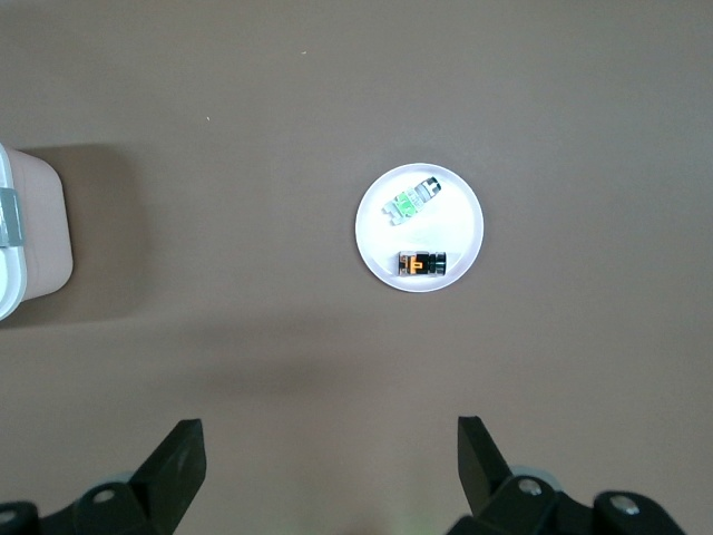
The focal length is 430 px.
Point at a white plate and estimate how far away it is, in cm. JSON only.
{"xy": [372, 230], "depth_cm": 63.1}
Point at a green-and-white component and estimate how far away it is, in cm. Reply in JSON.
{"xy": [409, 200], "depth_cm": 60.4}
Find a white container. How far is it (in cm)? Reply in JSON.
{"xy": [33, 223], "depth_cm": 52.9}
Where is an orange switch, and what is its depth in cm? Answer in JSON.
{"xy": [422, 263], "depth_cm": 60.7}
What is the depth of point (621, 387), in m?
0.656
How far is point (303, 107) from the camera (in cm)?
61.9
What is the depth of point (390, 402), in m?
0.655
